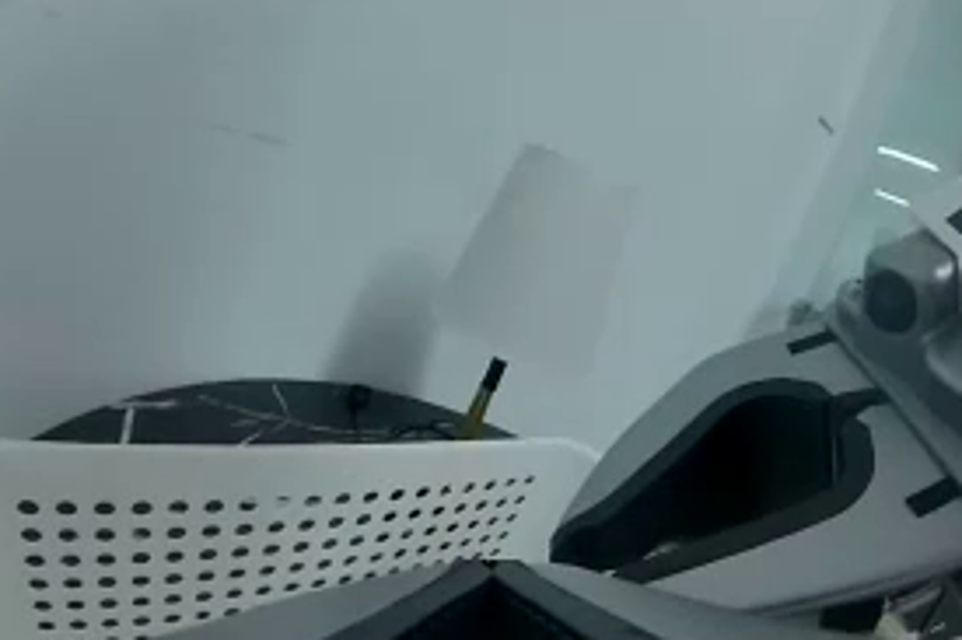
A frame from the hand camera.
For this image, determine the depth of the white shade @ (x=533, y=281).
17.0 in
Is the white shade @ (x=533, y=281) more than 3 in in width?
yes
